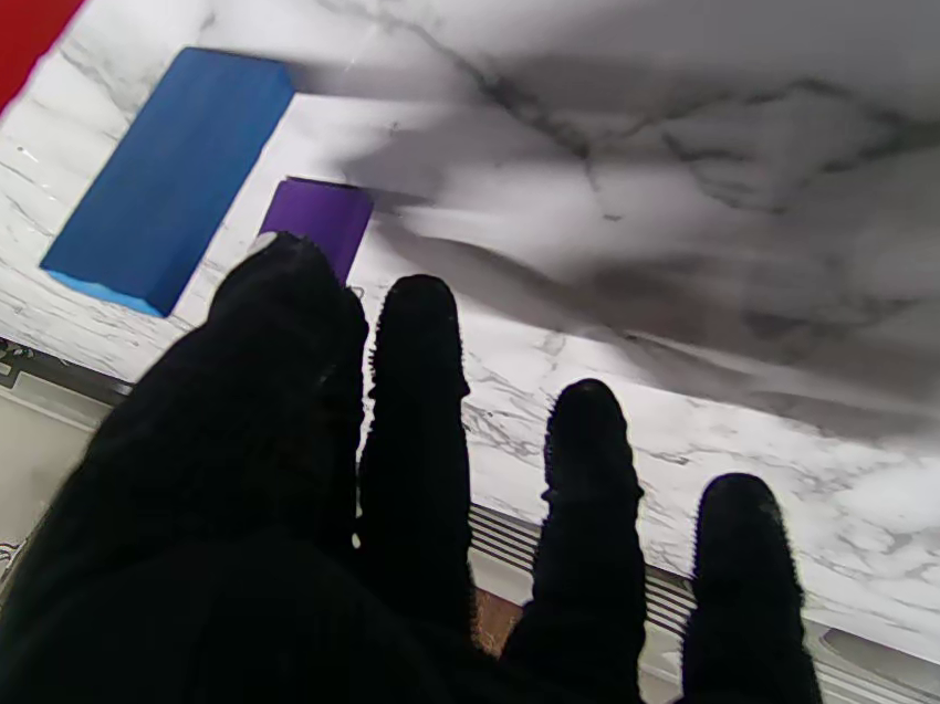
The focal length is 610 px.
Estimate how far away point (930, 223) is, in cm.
7.6
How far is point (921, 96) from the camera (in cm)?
6.1
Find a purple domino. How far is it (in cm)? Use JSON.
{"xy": [319, 210], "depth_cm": 11.2}
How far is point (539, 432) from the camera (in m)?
0.23
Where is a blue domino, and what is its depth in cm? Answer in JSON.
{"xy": [142, 224], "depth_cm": 8.6}
